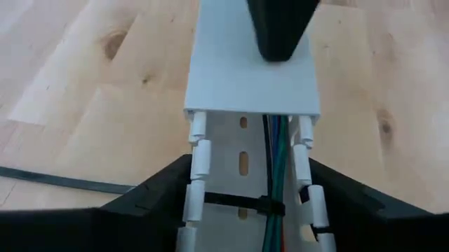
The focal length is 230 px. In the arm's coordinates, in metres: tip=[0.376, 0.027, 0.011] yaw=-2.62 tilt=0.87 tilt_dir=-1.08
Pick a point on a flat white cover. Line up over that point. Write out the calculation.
Flat white cover: pixel (252, 70)
Going straight down, the gripper lands at: (243, 179)
Error right in the image ≈ 0.001 m
Error up in the image ≈ 0.033 m
Image right, in the arm's axes = (cos(yaw), sin(yaw)) = (cos(-2.62), sin(-2.62)) = (-0.867, -0.498)
Image up, in the arm's axes = (-sin(yaw), cos(yaw)) = (0.498, -0.867)
Move = error right * image right + error up * image up = 0.001 * (-0.867, -0.498) + 0.033 * (0.498, -0.867) = (0.016, -0.029) m
Target = tip + move = (0.376, 0.027) + (0.016, -0.029) = (0.392, -0.002) m
Distance to move = sqrt(0.016^2 + (-0.029)^2) = 0.033 m
Lined up before moving (within 0.02 m)? 0.033 >= 0.02, so no
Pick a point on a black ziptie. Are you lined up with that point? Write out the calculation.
Black ziptie: pixel (238, 205)
Going straight down, the gripper lands at: (243, 179)
Error right in the image ≈ -0.002 m
Error up in the image ≈ -0.014 m
Image right, in the arm's axes = (cos(yaw), sin(yaw)) = (cos(-2.62), sin(-2.62)) = (-0.867, -0.498)
Image up, in the arm's axes = (-sin(yaw), cos(yaw)) = (0.498, -0.867)
Move = error right * image right + error up * image up = -0.002 * (-0.867, -0.498) + (-0.014) * (0.498, -0.867) = (-0.005, 0.013) m
Target = tip + move = (0.376, 0.027) + (-0.005, 0.013) = (0.371, 0.040) m
Distance to move = sqrt((-0.005)^2 + 0.013^2) = 0.014 m
Lined up (within 0.02 m)? 0.014 < 0.02, so yes
